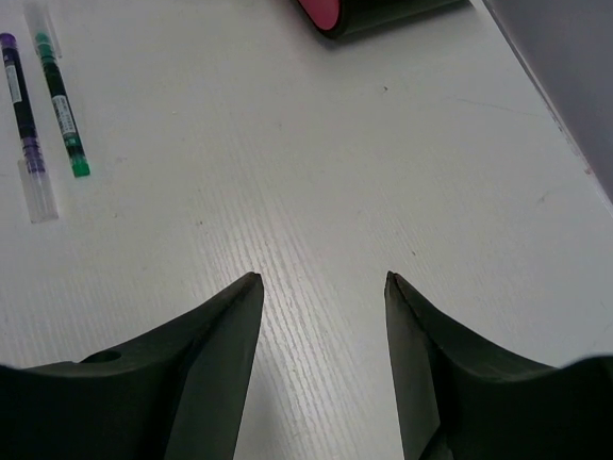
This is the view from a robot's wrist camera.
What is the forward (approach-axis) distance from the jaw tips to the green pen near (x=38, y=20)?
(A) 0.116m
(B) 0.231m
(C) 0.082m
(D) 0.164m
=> B
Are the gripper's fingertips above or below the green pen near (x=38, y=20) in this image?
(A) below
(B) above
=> A
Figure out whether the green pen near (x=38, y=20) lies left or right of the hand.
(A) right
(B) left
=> B
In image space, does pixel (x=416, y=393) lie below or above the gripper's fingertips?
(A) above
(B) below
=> B
